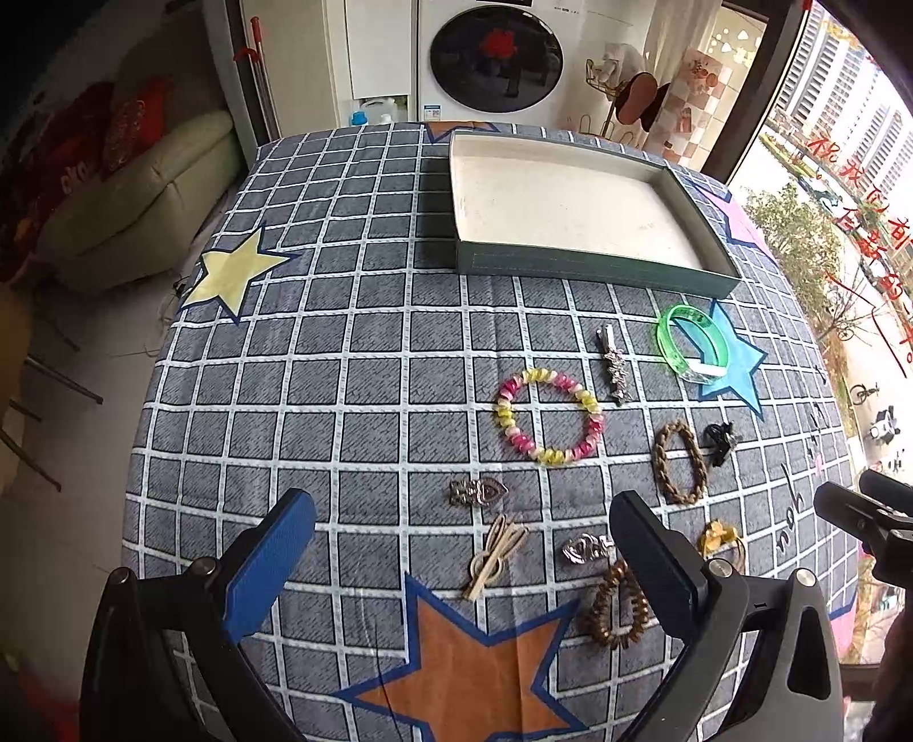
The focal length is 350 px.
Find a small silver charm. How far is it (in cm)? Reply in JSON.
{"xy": [476, 492], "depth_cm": 20.1}
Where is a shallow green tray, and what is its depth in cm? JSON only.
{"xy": [588, 269], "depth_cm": 26.5}
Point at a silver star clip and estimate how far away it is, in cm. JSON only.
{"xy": [613, 366], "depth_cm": 23.9}
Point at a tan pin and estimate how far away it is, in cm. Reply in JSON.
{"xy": [495, 557], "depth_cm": 18.7}
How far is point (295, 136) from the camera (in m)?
0.38
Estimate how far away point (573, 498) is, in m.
0.20
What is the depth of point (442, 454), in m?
0.21
